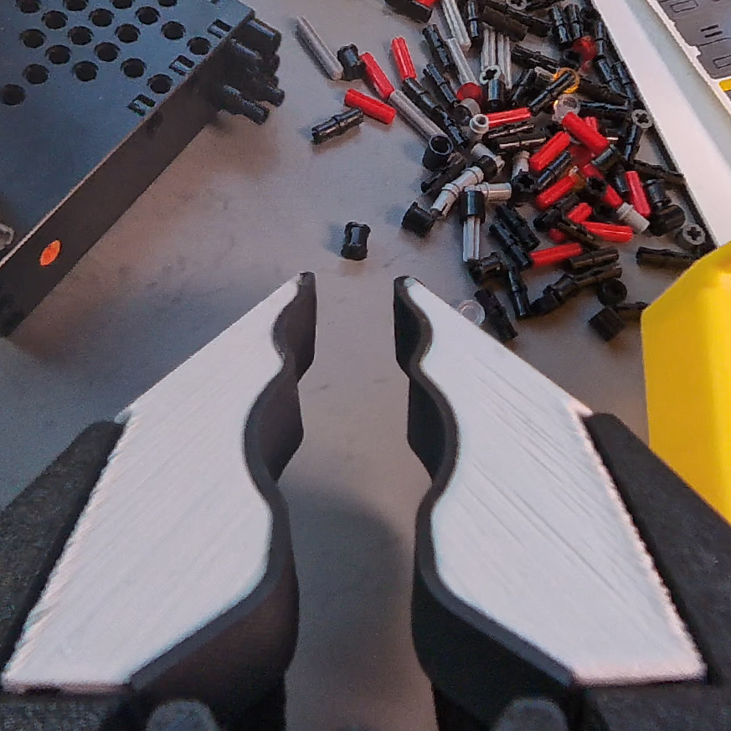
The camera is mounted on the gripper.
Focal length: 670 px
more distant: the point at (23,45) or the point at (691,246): The point at (691,246)
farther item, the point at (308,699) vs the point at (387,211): The point at (387,211)
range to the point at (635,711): 6.2 centimetres
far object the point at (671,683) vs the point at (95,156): The point at (95,156)
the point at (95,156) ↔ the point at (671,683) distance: 15.2 centimetres
